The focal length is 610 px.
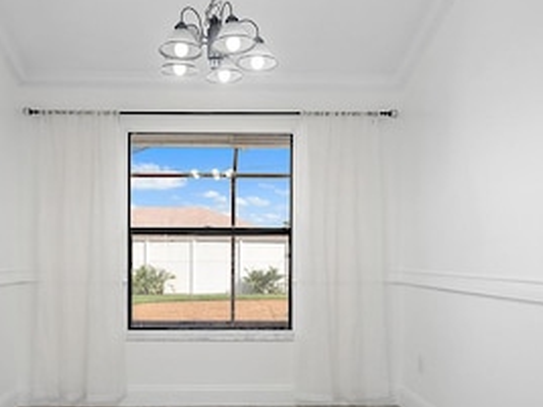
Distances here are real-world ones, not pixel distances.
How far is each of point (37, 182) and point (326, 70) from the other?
225 cm

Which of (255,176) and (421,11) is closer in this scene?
(421,11)

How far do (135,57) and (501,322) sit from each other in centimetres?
289

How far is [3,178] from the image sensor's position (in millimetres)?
4027

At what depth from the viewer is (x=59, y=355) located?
13.9ft

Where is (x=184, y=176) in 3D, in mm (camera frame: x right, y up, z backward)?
(-706, 203, -4800)

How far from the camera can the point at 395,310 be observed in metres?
4.55

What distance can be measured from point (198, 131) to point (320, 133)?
0.91 metres

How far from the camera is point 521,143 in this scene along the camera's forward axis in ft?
9.83

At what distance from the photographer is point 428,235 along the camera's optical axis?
411cm

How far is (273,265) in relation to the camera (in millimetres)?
4825

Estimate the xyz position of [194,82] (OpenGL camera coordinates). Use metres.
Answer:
(-0.58, 0.86, -4.52)

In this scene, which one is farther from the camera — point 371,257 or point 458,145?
point 371,257

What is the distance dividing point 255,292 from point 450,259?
162 centimetres

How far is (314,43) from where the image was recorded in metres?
4.29

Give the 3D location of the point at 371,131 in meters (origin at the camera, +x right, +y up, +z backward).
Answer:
(0.71, 0.51, -4.65)

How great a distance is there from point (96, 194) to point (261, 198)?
4.24ft

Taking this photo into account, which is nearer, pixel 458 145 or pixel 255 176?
pixel 458 145

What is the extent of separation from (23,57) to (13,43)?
0.18m

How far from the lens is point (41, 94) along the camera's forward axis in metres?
4.43

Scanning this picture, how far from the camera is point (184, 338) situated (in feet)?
14.6
